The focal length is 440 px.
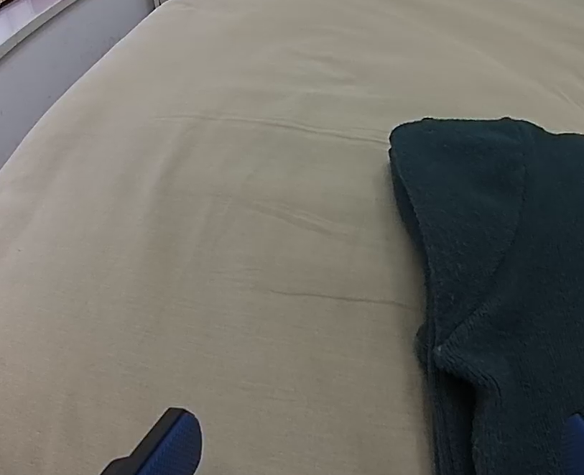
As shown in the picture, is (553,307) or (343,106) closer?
(553,307)

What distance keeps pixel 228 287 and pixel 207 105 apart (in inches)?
7.73

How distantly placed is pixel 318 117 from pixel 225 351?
7.61 inches

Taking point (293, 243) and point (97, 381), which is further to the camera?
point (293, 243)

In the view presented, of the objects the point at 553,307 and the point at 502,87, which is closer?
the point at 553,307

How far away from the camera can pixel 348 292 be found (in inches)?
8.04

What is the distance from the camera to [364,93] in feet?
1.117

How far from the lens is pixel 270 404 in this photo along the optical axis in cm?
17.1

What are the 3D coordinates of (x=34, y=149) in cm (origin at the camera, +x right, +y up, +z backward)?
(-23.9, 8.3, -34.7)

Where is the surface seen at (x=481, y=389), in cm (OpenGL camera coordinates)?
(7.0, -5.7, -14.7)

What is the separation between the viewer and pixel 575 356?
145mm

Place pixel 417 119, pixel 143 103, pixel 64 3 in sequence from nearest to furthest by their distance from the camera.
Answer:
pixel 417 119, pixel 143 103, pixel 64 3

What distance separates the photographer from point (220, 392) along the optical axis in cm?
17.7

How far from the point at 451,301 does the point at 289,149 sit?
0.159m

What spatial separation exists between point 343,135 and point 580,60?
0.323 meters

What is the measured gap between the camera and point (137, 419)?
17.4 centimetres

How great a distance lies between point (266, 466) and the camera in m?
0.153

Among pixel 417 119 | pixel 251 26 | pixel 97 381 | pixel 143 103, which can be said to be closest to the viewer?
pixel 97 381

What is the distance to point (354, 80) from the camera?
1.173 ft

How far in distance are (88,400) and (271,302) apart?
10.2 centimetres

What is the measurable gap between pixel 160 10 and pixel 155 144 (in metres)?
0.424

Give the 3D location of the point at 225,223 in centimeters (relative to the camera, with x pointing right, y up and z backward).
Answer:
(-3.8, 0.8, -24.7)

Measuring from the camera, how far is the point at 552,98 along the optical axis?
0.329m
